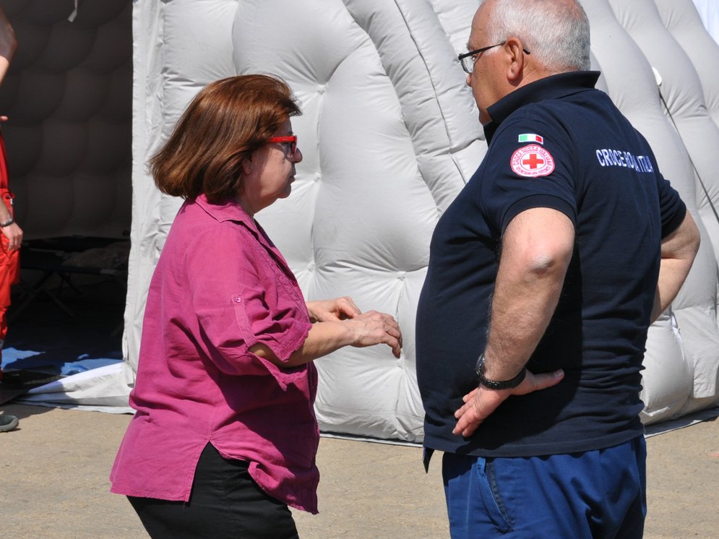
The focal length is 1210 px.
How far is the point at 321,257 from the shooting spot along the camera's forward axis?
6240 millimetres

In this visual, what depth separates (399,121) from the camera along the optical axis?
19.6ft

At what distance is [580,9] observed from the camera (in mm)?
2629

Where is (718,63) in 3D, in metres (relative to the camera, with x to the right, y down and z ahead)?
(2.25, -1.29, 7.60)

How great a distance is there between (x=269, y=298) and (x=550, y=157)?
67 centimetres

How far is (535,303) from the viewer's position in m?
2.35

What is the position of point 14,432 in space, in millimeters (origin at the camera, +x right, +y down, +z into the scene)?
(-1789, 846, 6287)

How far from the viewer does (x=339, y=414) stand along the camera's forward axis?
6.22 meters

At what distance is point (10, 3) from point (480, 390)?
881cm

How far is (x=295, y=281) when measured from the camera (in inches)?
109

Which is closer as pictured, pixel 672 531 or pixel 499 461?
pixel 499 461

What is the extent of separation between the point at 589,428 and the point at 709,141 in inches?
198

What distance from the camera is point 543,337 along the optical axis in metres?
2.47

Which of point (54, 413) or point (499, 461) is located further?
point (54, 413)

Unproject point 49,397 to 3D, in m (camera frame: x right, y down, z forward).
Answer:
(-1.78, 0.73, 6.95)

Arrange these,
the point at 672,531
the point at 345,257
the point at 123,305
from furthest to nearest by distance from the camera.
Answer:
the point at 123,305 → the point at 345,257 → the point at 672,531

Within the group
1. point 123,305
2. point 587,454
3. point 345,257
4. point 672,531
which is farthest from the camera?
point 123,305

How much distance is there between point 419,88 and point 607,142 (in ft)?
11.2

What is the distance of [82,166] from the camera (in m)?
11.6

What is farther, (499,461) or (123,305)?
(123,305)

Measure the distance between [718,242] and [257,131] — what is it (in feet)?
16.2

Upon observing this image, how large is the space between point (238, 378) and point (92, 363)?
5582 millimetres

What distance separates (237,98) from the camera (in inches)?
107
